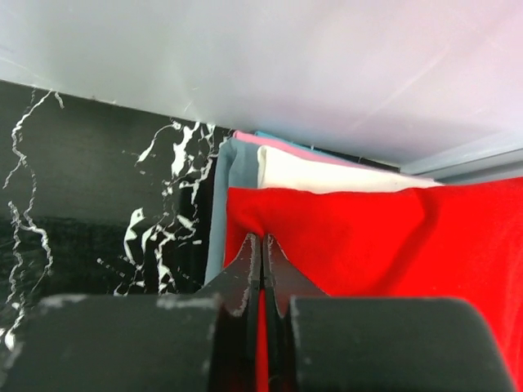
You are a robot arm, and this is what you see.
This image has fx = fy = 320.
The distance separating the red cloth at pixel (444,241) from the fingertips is 0.114 m.
